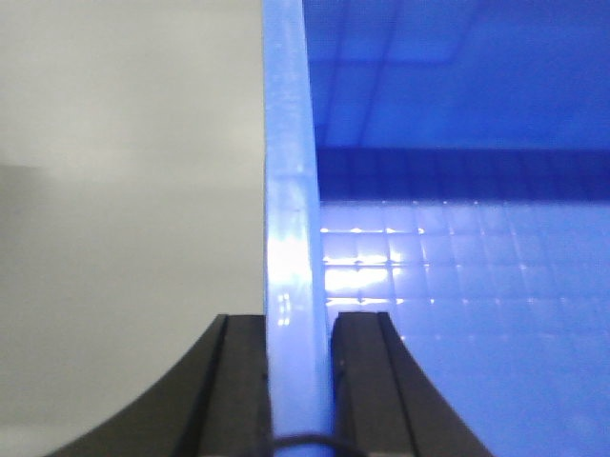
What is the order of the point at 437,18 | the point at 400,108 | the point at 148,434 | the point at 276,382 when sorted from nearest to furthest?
the point at 148,434, the point at 276,382, the point at 437,18, the point at 400,108

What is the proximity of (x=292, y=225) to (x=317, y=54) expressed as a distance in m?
0.172

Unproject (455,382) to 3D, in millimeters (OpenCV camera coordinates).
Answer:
(91, 99, 271)

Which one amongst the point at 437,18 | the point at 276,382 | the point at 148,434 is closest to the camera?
the point at 148,434

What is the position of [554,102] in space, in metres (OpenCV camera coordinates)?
(0.175, -0.072, 0.320)

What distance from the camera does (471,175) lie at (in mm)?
322

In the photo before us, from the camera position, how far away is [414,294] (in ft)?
0.938

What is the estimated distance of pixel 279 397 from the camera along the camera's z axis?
9.9 cm

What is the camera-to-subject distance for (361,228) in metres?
0.311

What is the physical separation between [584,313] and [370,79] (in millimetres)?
201

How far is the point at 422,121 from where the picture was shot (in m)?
0.323

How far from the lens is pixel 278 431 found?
0.095 metres

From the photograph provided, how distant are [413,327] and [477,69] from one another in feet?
0.516

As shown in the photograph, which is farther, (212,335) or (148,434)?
(212,335)

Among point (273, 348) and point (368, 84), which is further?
point (368, 84)

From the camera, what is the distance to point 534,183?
0.323m

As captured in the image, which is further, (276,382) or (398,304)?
(398,304)

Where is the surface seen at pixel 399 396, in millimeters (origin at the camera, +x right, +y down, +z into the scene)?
(19, 33, 84)

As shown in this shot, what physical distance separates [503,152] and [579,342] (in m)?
0.135

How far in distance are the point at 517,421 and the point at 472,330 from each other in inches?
2.03

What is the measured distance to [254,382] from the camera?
9.1 centimetres

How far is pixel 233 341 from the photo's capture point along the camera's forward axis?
0.337ft

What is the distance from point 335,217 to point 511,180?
121 mm
